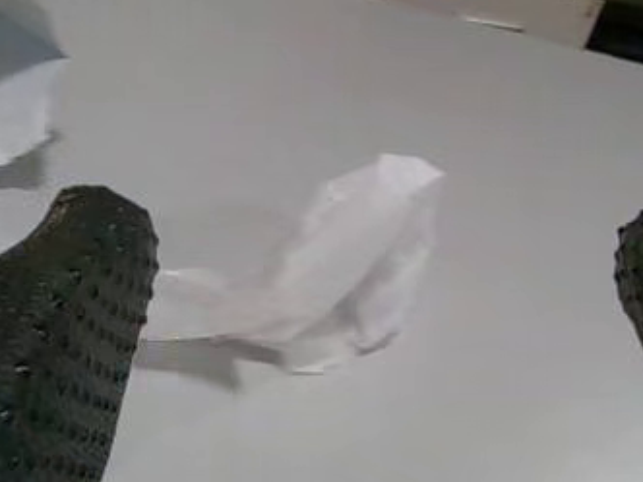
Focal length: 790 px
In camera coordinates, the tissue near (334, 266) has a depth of 227 millimetres.
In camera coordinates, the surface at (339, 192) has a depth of 227 millimetres.
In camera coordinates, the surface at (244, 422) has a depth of 207 millimetres.
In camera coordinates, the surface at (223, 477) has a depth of 192 millimetres.
